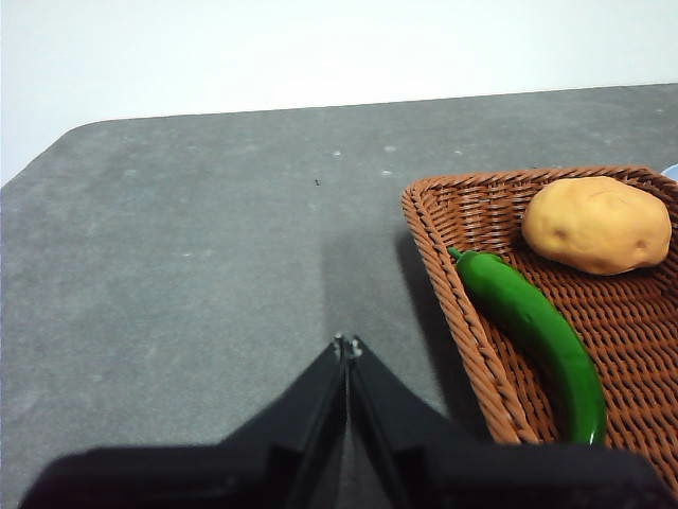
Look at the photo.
Prompt: Distance of point (51,52) relative to the wicker basket seen at (477,351)?
Response: Approximately 70.9 centimetres.

Prompt: Taking 10 centimetres as the threshold, is the wicker basket seen at (477,351) beyond it from the camera? (Y/N)
Response: Y.

Prompt: Is point (540,355) nearer to the camera than point (51,52), or the other way round?
Response: Point (540,355).

Prompt: Does point (602,48) lie farther from the camera than point (10,32)? (Y/N)
Response: Y.

Prompt: Which one's nearer, point (628,124) or point (398,363)?
Response: Point (398,363).

Prompt: What's the z-distance of point (266,23) from the camera?
Response: Approximately 66.3 centimetres.

Prompt: what is distance between point (10,32) and point (398,363)
Response: Approximately 69.0 centimetres.

